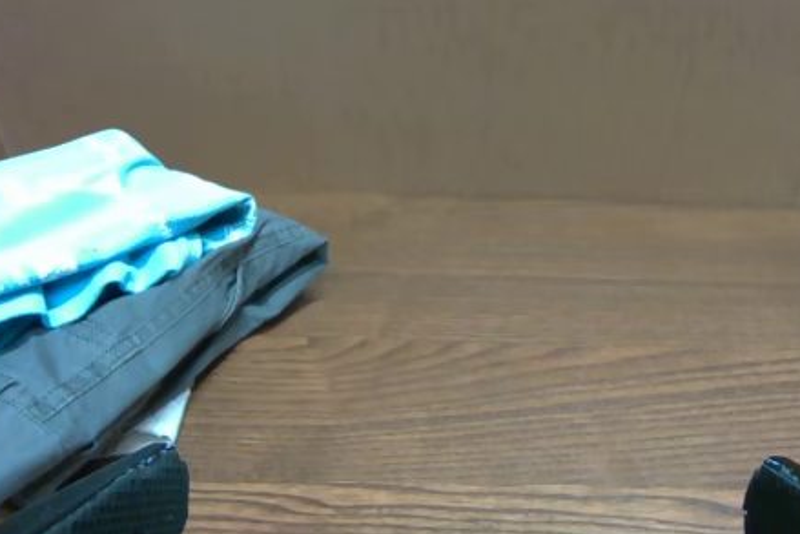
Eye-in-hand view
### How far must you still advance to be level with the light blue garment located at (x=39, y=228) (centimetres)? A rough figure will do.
~22 centimetres

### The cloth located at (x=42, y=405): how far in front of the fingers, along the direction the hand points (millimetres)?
~130 millimetres

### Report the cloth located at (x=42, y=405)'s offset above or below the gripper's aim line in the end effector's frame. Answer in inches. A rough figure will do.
down 4 inches

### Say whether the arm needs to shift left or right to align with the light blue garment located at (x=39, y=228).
left

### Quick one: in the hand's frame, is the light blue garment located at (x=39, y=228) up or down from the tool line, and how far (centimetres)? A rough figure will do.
down 5 centimetres

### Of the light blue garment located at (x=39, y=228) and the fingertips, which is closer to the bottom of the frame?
the fingertips

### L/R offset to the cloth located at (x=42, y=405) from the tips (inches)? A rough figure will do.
left 7 inches

